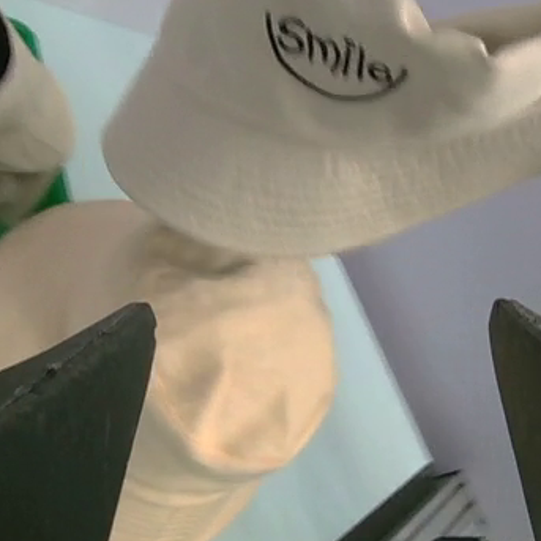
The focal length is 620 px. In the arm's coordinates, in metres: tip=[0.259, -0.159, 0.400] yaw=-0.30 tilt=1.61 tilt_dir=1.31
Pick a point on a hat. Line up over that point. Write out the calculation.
Hat: at (298, 115)
Going straight down, the gripper lands: left of the image
Error right in the image ≈ 0.023 m
Error up in the image ≈ 0.124 m
Image right, in the arm's axes = (cos(yaw), sin(yaw)) = (cos(-0.30), sin(-0.30)) = (0.955, -0.296)
Image up, in the arm's axes = (-sin(yaw), cos(yaw)) = (0.296, 0.955)
Move = error right × image right + error up × image up = 0.023 × (0.955, -0.296) + 0.124 × (0.296, 0.955) = (0.059, 0.112) m
Goal = tip + move = (0.259, -0.159) + (0.059, 0.112) = (0.318, -0.047) m
Distance to move = √(0.059² + 0.112²) = 0.127 m
Lined up to begin with (within 0.02 m)? 0.127 ≥ 0.02, so no
